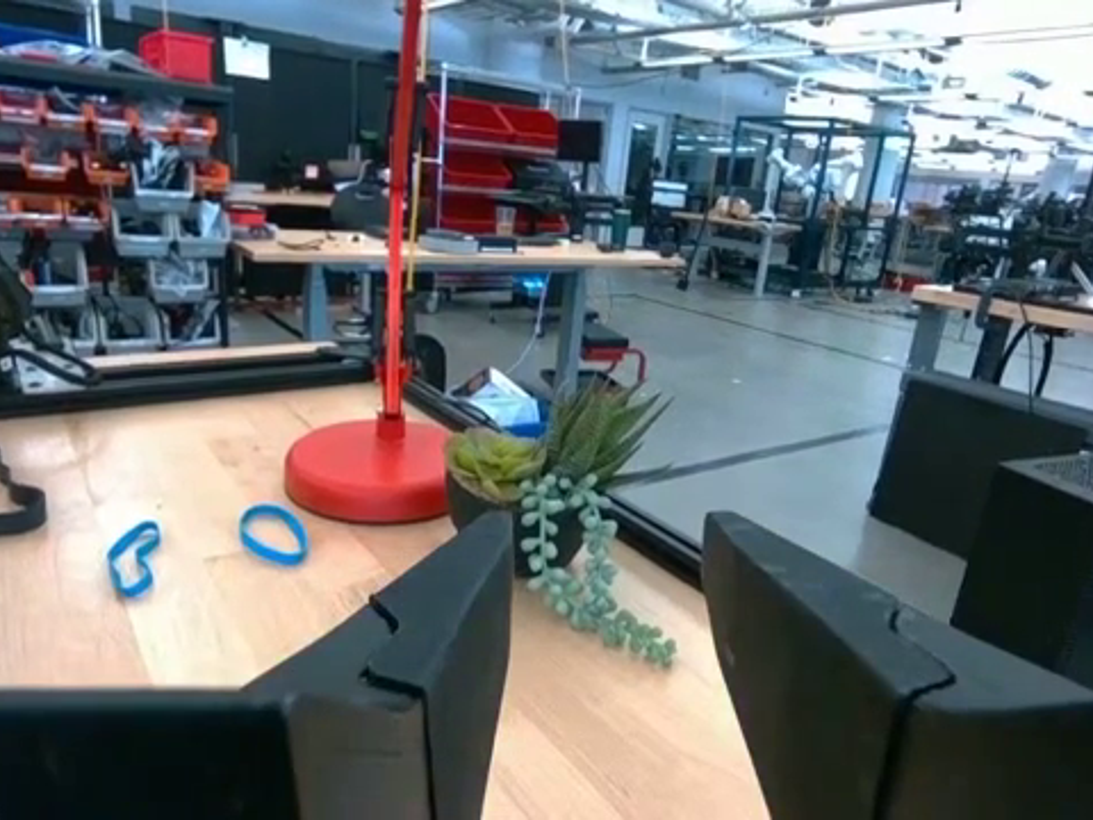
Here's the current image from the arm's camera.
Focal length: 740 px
### Find the distance between the plant seen at (492, 458) and the camera.
[A] 445 mm
[B] 910 mm
[A]

### Width of the plant seen at (492, 458) please.
[A] 28 mm
[B] 7 mm
[C] 56 mm
[D] 14 mm
[C]

